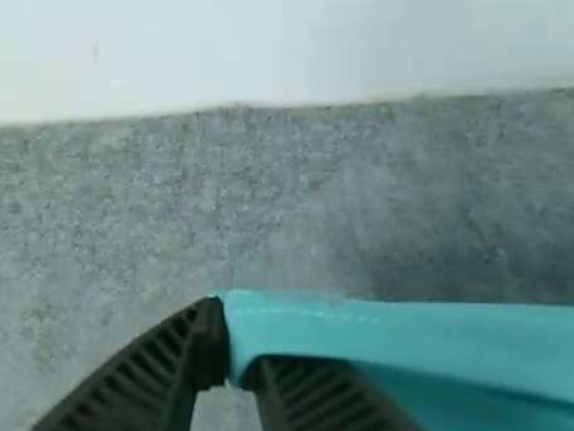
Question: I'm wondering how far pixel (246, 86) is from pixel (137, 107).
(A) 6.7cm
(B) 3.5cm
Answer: (A) 6.7cm

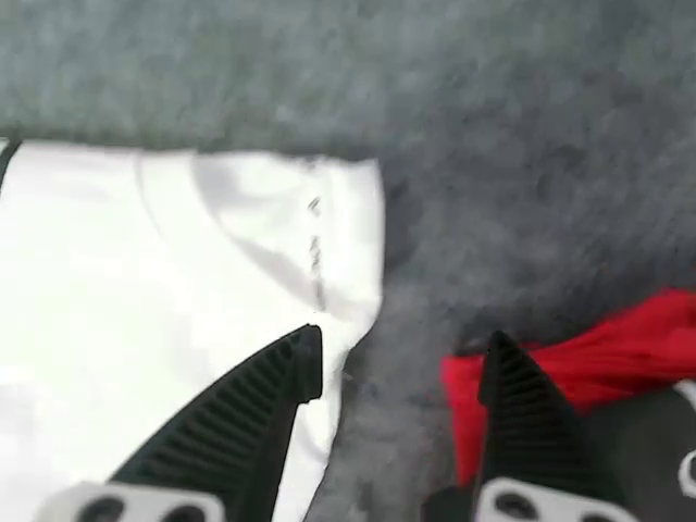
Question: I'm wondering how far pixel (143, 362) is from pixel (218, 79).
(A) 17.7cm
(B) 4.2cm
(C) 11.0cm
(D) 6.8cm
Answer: (C) 11.0cm

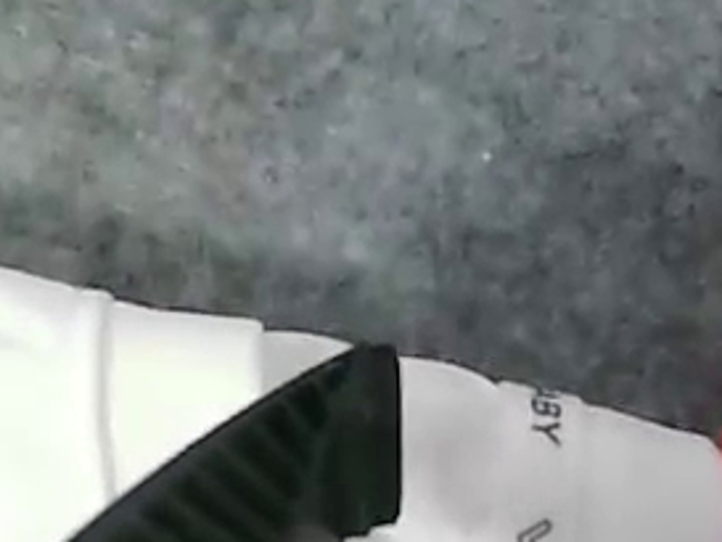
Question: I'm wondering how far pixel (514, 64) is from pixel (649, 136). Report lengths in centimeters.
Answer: 2.1cm

